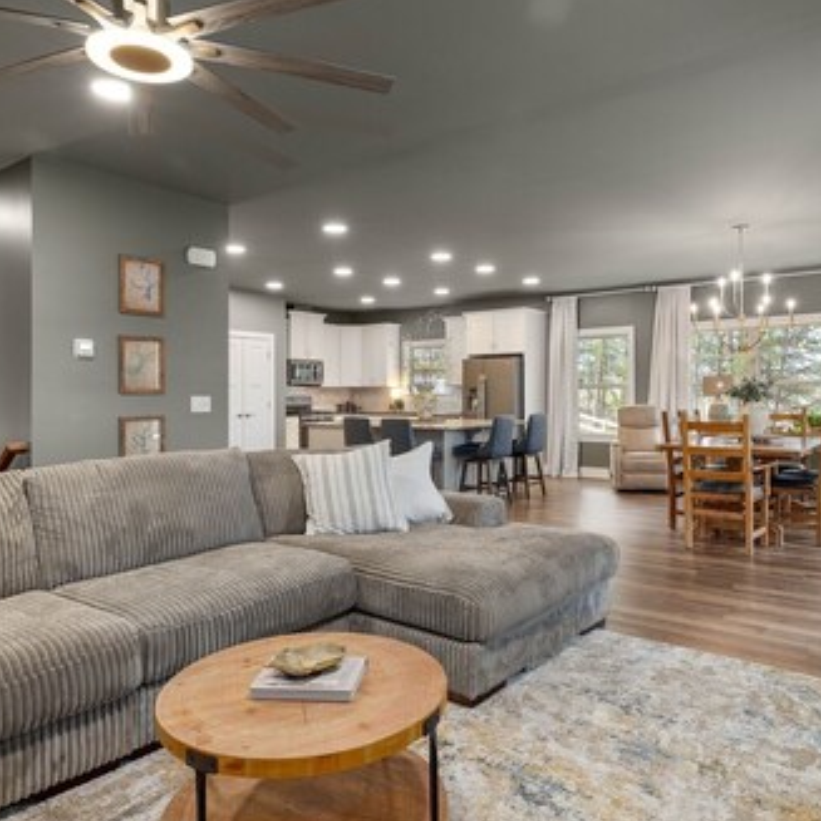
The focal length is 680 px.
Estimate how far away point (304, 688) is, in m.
1.60
